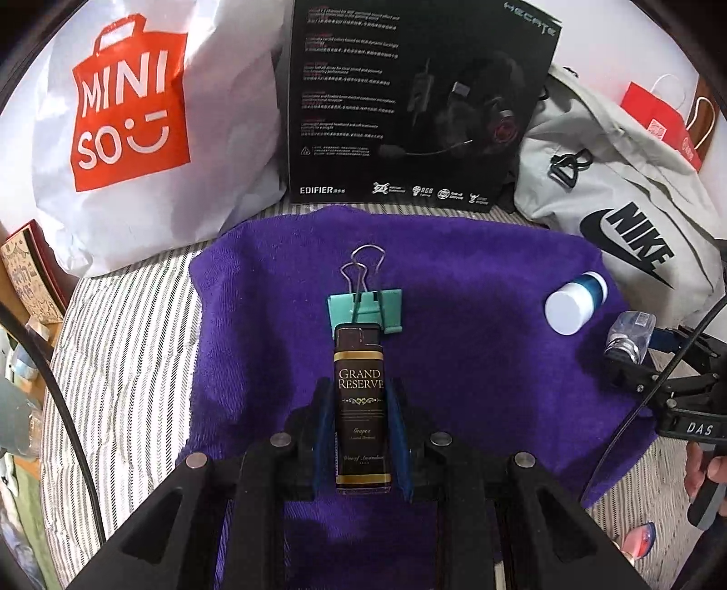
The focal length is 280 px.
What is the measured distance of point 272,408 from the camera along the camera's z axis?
0.131 meters

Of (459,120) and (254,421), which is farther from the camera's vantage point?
(459,120)

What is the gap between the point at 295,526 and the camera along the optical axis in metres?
0.103

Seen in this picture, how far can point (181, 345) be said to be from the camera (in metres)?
0.154

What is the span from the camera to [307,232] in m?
0.170

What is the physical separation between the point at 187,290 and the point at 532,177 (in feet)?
1.103

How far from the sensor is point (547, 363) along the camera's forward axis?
16.7cm

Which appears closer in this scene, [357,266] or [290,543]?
[290,543]

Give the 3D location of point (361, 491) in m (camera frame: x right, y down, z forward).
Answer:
(0.001, 0.073, 0.099)

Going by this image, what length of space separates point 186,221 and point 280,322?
10.2 cm

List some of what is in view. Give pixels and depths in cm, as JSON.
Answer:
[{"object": "striped bedcover", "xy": [123, 345], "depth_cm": 14.5}, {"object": "purple towel", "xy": [477, 363], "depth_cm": 16.2}]

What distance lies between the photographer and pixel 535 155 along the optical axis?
21.0 cm

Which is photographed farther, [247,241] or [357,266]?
[357,266]

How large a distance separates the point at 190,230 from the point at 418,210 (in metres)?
0.200

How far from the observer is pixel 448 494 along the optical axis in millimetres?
54

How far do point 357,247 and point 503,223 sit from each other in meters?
0.123

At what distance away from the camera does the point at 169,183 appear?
0.410 ft

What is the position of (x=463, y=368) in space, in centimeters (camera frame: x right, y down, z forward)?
(6.3, 3.3, 16.0)
